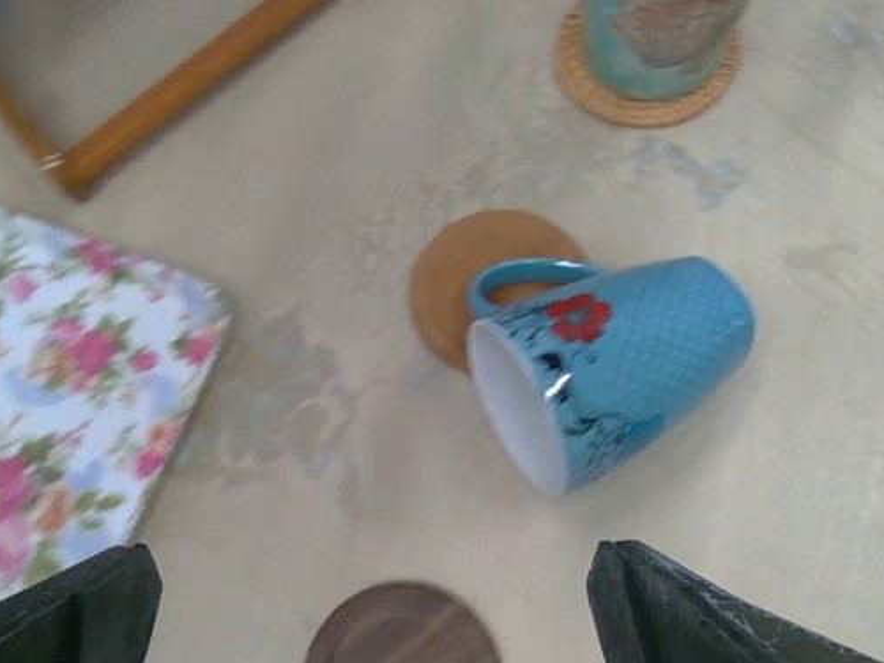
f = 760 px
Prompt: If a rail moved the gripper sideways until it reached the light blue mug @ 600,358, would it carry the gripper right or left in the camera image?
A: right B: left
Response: A

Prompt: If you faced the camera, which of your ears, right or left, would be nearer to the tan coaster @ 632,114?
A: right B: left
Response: B

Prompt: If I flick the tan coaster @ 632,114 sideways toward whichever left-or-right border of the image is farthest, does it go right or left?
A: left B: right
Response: A

